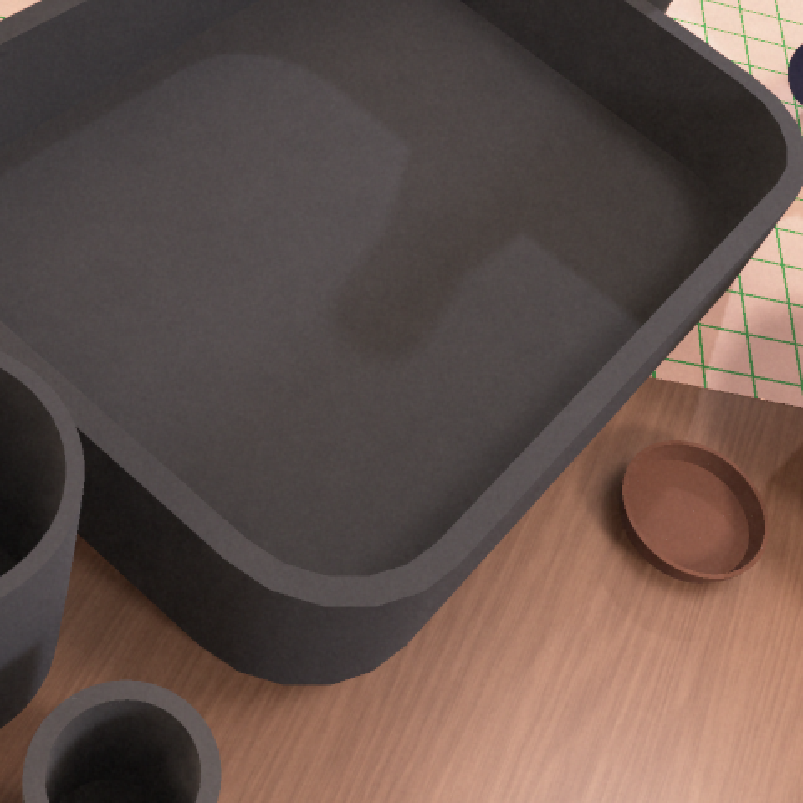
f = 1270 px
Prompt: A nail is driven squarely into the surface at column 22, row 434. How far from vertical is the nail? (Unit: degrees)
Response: 89

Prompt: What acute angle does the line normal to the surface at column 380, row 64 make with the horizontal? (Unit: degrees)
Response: 90

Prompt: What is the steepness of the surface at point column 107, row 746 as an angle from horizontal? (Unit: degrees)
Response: 89

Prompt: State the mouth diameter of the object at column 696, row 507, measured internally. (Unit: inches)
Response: 2.1

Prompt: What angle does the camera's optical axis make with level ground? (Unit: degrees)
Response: 53

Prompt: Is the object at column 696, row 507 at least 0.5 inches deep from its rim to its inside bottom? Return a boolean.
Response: false

